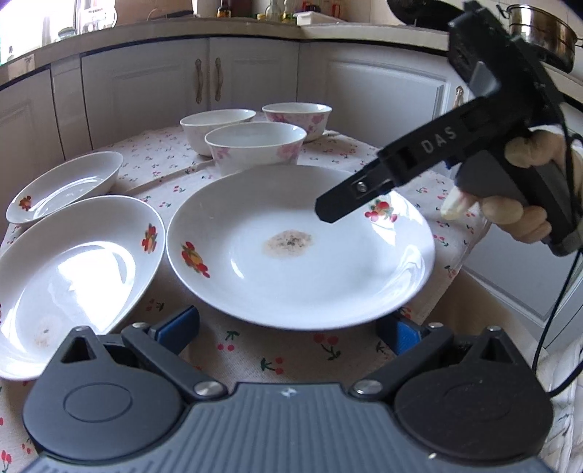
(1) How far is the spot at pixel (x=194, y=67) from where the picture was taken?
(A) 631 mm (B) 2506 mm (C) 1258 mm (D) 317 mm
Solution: (A)
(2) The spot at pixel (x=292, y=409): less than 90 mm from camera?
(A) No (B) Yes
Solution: (B)
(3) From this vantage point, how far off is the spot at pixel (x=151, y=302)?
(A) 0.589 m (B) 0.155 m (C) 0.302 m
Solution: (B)
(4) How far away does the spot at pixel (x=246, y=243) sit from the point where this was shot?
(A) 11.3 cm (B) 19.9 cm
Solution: (B)
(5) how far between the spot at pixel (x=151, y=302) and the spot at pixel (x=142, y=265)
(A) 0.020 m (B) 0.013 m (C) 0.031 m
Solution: (C)
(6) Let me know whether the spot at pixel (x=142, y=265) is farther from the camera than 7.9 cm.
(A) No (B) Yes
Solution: (B)
